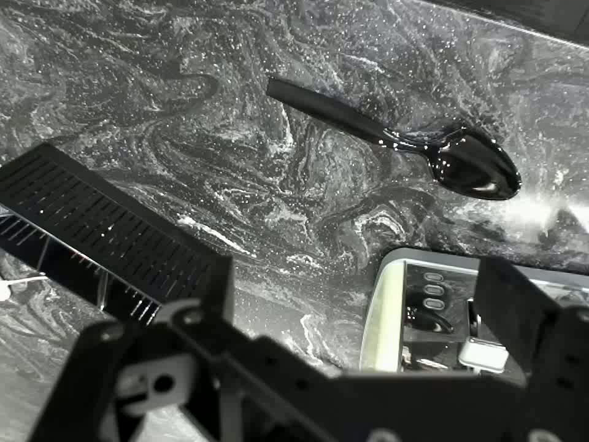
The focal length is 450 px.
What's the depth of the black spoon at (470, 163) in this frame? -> 0.385 m
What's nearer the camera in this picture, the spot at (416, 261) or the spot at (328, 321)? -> the spot at (416, 261)
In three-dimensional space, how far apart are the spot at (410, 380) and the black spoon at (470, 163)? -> 0.323 m
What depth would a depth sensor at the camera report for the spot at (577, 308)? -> 0.126 m
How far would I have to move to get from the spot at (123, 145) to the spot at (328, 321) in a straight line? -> 0.315 m
